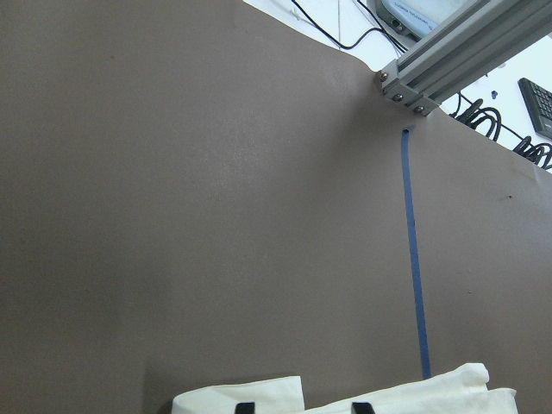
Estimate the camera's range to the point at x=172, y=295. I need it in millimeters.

234 mm.

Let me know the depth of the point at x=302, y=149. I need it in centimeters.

33.0 cm.

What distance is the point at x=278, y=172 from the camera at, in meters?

0.308 m.

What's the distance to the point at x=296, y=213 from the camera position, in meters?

0.304 m.

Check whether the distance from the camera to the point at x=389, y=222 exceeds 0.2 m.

Yes.

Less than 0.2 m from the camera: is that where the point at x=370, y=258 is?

No.

